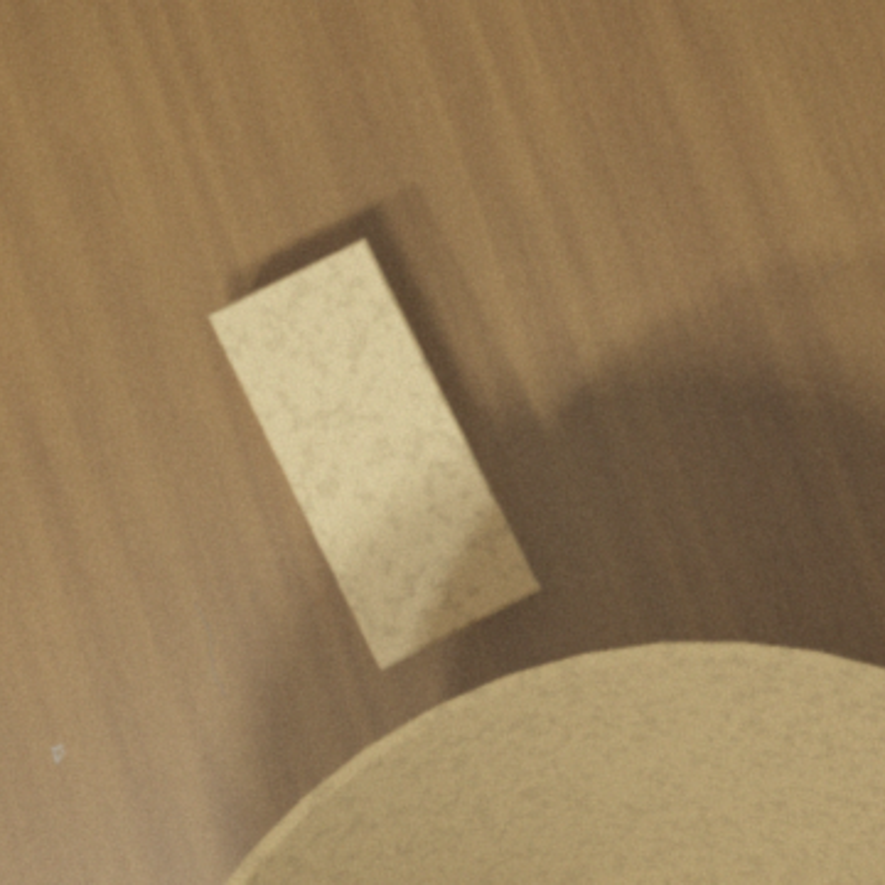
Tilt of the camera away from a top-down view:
6°
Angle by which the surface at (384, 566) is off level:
0°
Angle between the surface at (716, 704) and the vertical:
28°
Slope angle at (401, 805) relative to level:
62°
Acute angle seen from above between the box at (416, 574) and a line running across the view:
64°
